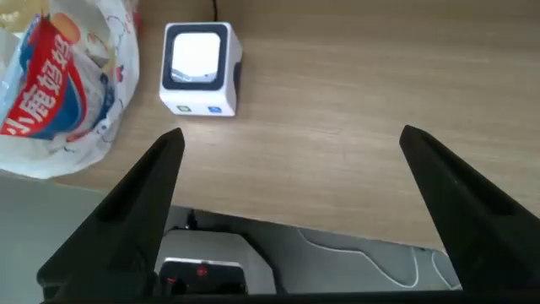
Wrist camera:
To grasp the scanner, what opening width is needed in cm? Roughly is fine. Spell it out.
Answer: eleven centimetres
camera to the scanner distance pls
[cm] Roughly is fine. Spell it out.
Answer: thirty-seven centimetres
